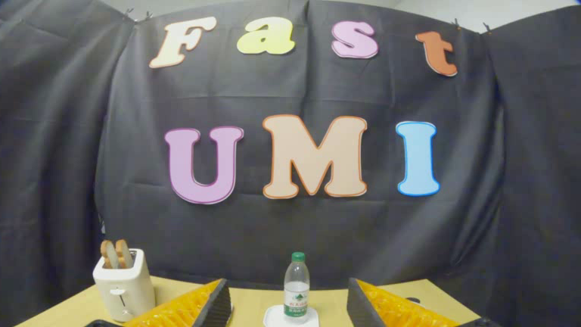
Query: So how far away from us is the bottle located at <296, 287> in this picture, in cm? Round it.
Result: Somewhere near 50 centimeters.
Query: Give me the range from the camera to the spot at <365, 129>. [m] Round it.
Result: Around 0.84 meters.
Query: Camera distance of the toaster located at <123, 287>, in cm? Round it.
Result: Estimated at 40 centimeters.
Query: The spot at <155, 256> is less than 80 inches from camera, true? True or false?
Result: True.
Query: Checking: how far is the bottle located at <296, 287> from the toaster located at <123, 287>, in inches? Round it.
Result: About 16 inches apart.
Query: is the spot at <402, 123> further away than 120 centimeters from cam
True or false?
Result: False.
